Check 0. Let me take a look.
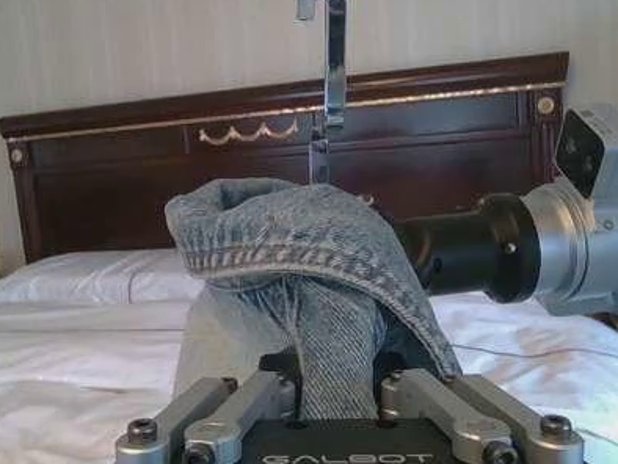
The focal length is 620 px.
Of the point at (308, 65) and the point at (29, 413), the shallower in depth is the point at (29, 413).
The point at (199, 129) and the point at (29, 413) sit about 1.26 m from each other.
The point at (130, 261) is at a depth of 2.00 m.
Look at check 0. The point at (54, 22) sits 2.21 m from the camera.
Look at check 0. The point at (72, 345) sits 1.20 m from the camera.
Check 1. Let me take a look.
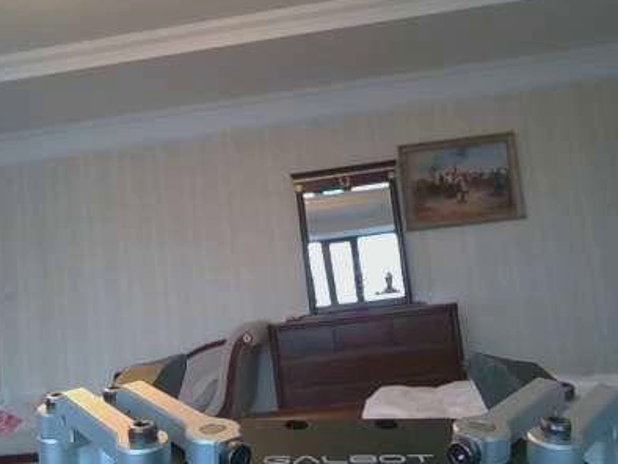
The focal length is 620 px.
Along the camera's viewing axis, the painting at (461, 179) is 4.33 m out.
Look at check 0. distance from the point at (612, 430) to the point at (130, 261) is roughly 1.54 m
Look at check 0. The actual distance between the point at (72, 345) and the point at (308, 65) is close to 1.20 m.
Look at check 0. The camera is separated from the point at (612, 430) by 0.83 m.
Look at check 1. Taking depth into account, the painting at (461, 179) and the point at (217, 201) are 1.72 m apart.
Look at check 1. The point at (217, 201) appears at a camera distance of 4.40 m.
